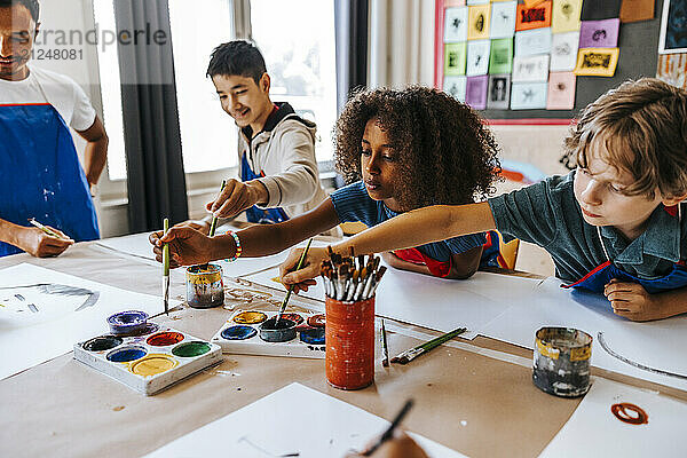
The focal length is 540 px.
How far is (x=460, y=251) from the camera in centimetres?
111

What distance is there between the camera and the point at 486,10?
2430 millimetres

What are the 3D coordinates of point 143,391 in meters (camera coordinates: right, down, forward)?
(-0.24, 0.20, 0.65)

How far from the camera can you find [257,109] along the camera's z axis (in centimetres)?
164

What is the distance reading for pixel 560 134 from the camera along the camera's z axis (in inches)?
90.7

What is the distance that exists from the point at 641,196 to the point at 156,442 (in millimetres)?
713

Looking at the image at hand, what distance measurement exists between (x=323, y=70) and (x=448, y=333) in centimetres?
203

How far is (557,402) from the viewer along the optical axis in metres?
0.64

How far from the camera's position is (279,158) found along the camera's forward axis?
1.60 meters

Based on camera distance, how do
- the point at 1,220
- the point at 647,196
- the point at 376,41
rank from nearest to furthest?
the point at 647,196, the point at 1,220, the point at 376,41

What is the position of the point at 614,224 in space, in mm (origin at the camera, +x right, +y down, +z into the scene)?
(438, -6, 872)

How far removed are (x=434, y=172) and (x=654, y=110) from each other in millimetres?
435

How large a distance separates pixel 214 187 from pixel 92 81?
2.04ft

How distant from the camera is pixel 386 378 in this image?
0.69 metres

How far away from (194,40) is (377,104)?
118cm

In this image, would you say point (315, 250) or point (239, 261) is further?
point (239, 261)

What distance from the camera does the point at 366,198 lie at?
50.0 inches

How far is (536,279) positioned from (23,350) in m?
0.94

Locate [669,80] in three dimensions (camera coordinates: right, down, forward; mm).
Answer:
(1235, -562, 2045)

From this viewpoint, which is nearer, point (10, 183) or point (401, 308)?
point (401, 308)

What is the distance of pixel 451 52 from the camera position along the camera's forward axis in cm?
258

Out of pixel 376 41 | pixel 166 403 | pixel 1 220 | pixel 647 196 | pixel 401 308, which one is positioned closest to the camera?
pixel 166 403
